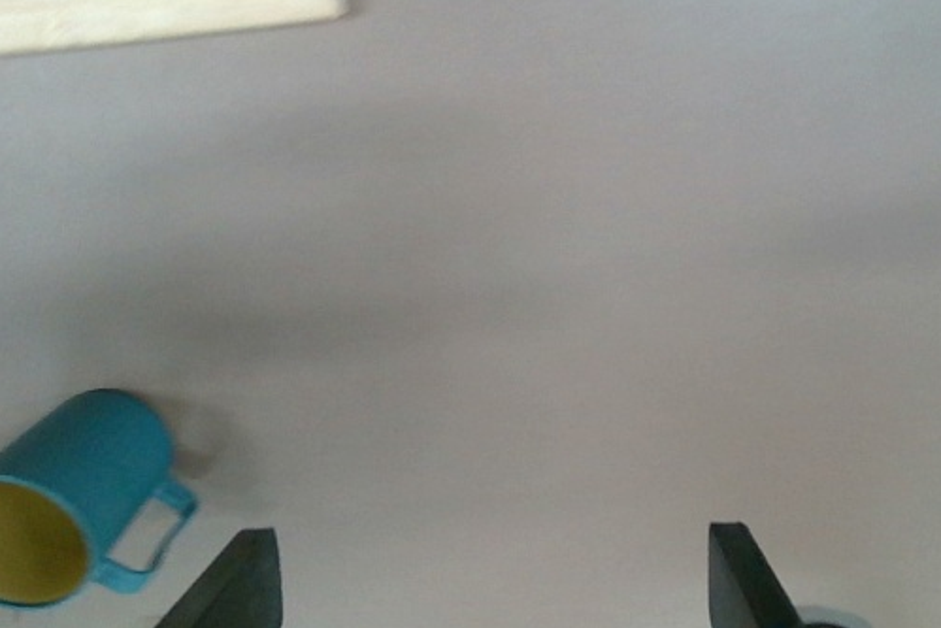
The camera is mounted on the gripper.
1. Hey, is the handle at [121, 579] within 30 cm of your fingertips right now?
no
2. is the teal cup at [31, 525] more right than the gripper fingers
no
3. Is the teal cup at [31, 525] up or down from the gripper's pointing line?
down
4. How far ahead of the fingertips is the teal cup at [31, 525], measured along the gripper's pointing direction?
0.231 m
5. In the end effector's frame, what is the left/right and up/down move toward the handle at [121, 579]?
left by 0.244 m; down by 0.158 m
